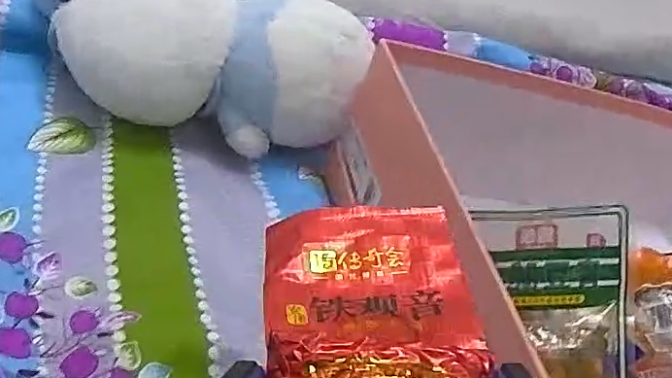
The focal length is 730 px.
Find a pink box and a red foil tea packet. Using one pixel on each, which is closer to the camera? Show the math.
Pink box: at (508, 119), depth ≈ 53.9 cm
Red foil tea packet: at (379, 356), depth ≈ 15.7 cm
Comparison: 15.7 < 53.9
Closer: red foil tea packet
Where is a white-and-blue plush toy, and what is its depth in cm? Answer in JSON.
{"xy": [151, 40], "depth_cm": 45.4}
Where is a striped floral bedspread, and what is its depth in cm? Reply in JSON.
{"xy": [39, 259], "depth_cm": 38.4}
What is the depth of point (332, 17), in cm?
50.3
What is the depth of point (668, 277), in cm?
54.3
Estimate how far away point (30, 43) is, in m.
0.507
